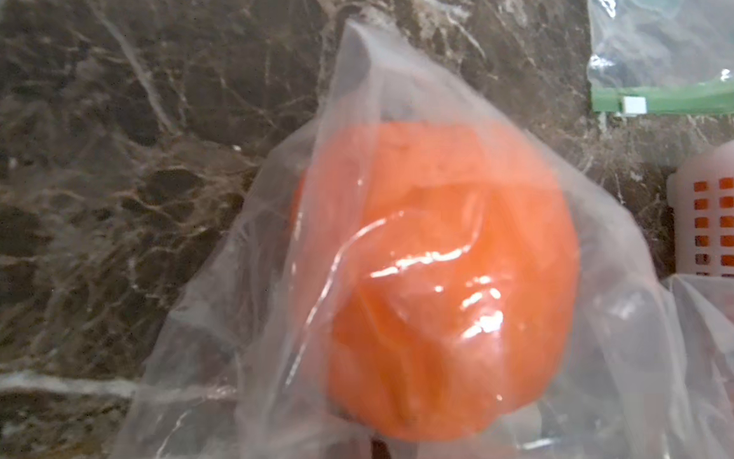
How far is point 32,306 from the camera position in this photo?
0.096 meters

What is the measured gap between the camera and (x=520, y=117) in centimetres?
20.2

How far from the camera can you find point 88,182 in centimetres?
10.3

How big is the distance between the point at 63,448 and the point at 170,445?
0.079ft

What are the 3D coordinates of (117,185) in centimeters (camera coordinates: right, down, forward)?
(-6.3, -1.0, 10.6)

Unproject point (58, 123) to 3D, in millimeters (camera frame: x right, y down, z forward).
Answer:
(-74, -24, 99)

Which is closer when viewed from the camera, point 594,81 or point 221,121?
point 221,121

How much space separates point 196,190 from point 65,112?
35 mm

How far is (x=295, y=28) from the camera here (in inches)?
5.35

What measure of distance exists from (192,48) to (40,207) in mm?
54

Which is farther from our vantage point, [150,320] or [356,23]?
[356,23]

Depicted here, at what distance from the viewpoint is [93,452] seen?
0.103 meters

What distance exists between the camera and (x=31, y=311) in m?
0.096

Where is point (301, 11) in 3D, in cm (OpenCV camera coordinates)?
(-2.1, -6.6, 13.7)

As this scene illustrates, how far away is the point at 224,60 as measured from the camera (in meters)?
0.123

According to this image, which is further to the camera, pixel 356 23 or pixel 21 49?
pixel 356 23

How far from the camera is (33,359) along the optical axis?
9.6 centimetres

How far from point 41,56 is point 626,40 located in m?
0.273

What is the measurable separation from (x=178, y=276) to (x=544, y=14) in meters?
0.205

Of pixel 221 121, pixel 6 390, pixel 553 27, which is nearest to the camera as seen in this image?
pixel 6 390

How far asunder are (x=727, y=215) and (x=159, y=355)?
0.300 m

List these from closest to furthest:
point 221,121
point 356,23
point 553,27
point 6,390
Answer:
1. point 6,390
2. point 221,121
3. point 356,23
4. point 553,27

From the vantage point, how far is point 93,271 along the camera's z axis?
0.103m
